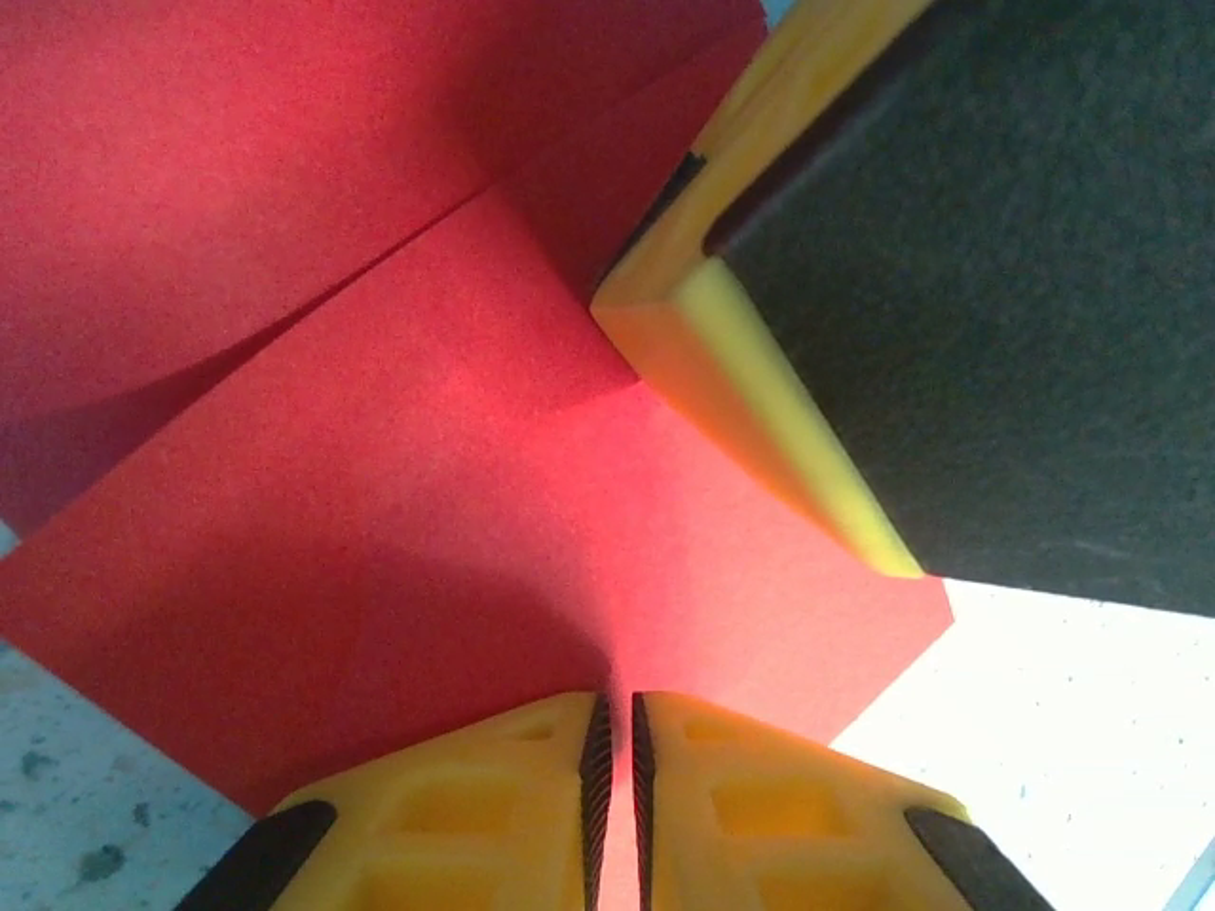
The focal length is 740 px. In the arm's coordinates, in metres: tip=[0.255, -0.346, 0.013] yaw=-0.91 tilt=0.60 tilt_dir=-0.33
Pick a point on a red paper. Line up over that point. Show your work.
Red paper: pixel (380, 511)
Spot straight below the gripper: (617, 725)
Gap right in the image ≈ -0.029 m
Gap up in the image ≈ 0.031 m
Image right, in the arm's axes = (cos(yaw), sin(yaw)) = (cos(-0.91), sin(-0.91)) = (0.614, -0.790)
Image up, in the arm's axes = (-sin(yaw), cos(yaw)) = (0.790, 0.614)
Move = gap right × image right + gap up × image up = -0.029 × (0.614, -0.790) + 0.031 × (0.790, 0.614) = (0.007, 0.042) m
Goal = tip + move = (0.255, -0.346) + (0.007, 0.042) = (0.262, -0.304) m
Distance to move = √(0.007² + 0.042²) = 0.043 m
Lined up already (within 0.02 m)? 0.043 ≥ 0.02, so no
